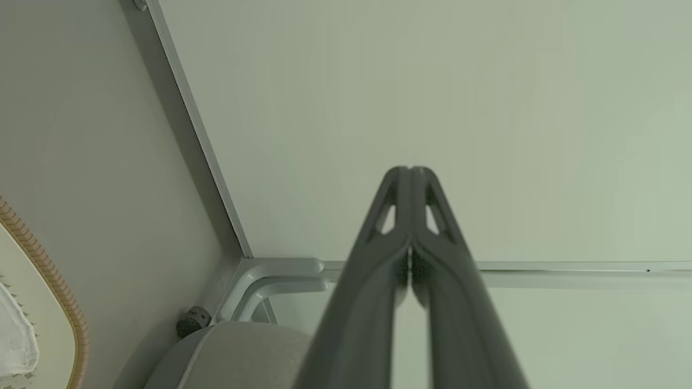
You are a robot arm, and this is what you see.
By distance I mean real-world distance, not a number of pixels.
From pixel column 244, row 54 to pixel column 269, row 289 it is 541 mm.
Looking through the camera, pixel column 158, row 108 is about 789 mm away.
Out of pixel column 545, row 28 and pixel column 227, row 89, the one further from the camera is pixel column 227, row 89.
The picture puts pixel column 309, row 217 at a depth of 881 mm.
